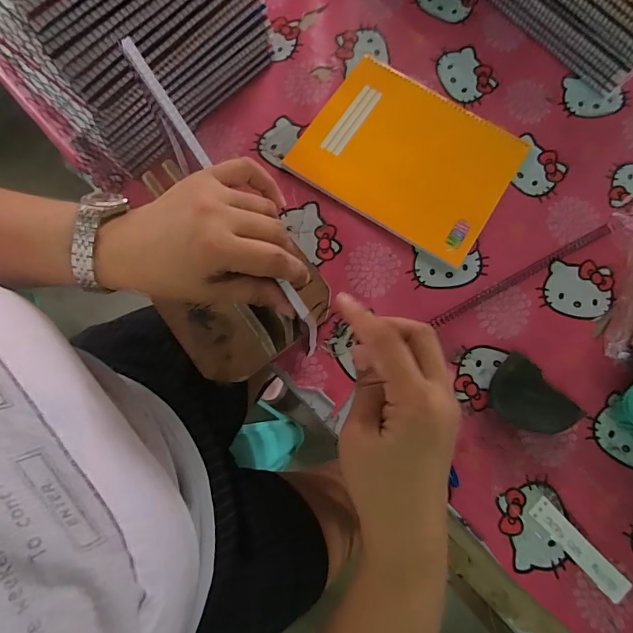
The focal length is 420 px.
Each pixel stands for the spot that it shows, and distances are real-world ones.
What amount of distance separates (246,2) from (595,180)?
0.464 meters

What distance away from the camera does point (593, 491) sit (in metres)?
0.433

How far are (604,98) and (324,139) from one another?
14.52 inches

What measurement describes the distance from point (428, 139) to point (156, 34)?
31.9cm

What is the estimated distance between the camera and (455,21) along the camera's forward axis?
0.571m

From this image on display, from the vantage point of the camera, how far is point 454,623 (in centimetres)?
93.9

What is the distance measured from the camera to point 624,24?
1.544 feet

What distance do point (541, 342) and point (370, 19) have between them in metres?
0.477

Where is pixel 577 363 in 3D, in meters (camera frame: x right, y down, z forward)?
(0.289, 0.052, 0.464)

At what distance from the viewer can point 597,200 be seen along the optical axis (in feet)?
1.688

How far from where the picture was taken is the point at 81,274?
268mm

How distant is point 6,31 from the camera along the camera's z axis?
12.59 inches

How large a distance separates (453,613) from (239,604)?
78.1 centimetres

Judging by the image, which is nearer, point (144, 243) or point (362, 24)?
point (144, 243)

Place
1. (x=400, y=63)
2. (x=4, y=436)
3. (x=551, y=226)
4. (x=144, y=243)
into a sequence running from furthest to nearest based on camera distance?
1. (x=400, y=63)
2. (x=551, y=226)
3. (x=144, y=243)
4. (x=4, y=436)

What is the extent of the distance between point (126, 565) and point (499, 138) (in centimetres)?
56.7

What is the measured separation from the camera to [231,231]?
0.242 metres

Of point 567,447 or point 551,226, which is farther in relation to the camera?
point 551,226

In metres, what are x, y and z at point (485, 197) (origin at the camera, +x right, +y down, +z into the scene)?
(0.204, -0.143, 0.504)

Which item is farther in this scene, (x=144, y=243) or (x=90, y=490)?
(x=144, y=243)

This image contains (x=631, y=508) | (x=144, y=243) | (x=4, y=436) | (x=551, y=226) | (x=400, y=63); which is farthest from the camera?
(x=400, y=63)

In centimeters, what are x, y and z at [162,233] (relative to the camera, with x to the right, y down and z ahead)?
(-8.9, -4.8, 24.3)

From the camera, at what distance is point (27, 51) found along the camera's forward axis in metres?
0.337
